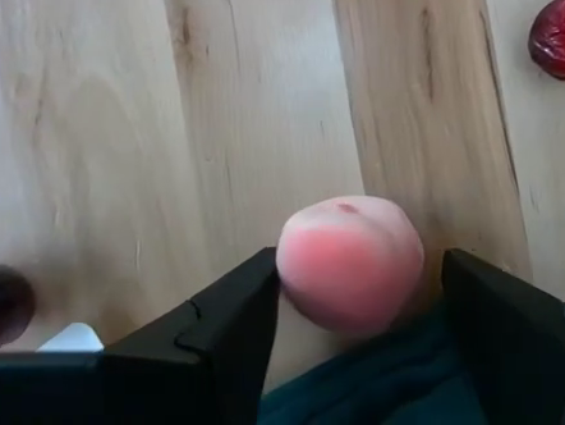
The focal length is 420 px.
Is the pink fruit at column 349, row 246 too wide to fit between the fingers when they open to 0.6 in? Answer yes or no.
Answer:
yes
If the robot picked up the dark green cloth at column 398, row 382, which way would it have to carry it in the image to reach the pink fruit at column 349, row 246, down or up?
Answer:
up
